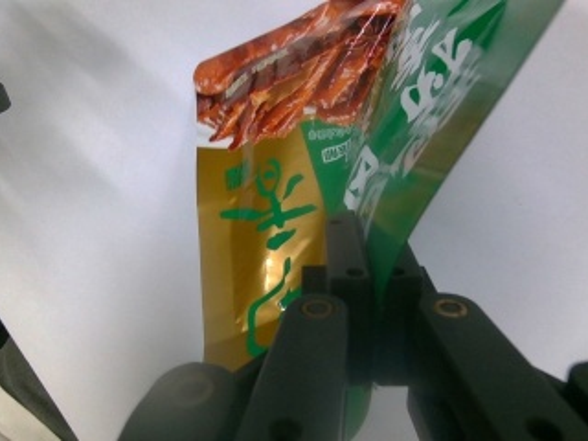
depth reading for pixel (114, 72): 264 mm.
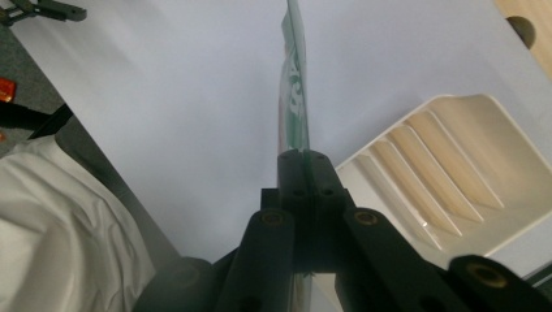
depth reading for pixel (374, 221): 72 mm.
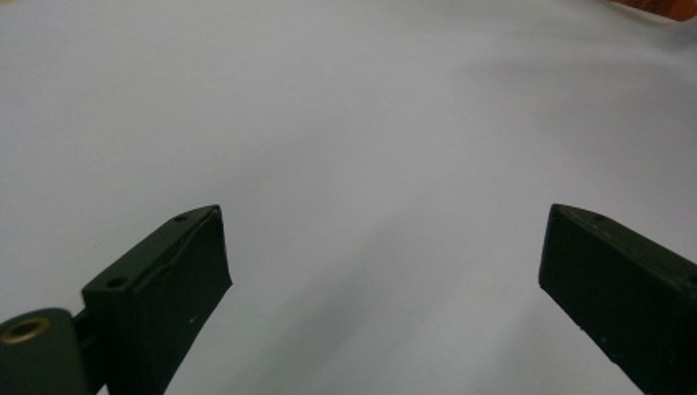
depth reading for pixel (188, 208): 177 mm.
